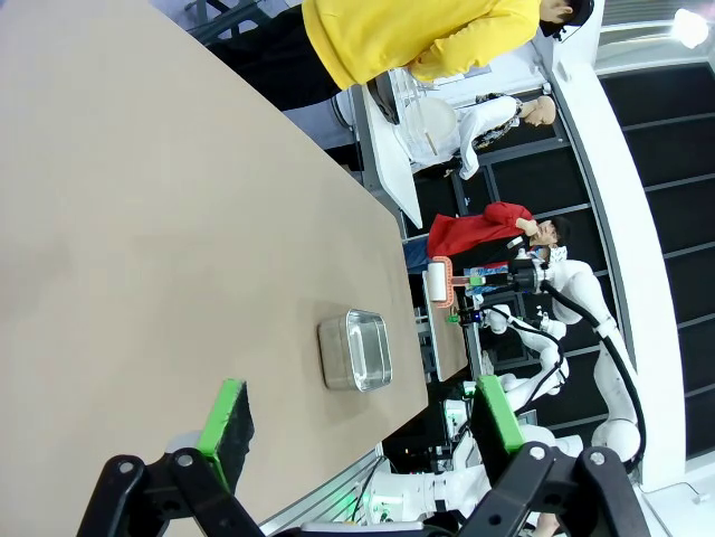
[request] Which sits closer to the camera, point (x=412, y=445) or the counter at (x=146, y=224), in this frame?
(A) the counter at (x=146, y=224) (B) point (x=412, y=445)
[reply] A
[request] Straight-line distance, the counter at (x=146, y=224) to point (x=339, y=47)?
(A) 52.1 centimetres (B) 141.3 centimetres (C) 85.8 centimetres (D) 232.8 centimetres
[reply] C
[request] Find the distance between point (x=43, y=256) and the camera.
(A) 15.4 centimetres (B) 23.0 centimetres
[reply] B
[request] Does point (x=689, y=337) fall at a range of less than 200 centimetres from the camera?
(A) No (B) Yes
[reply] A
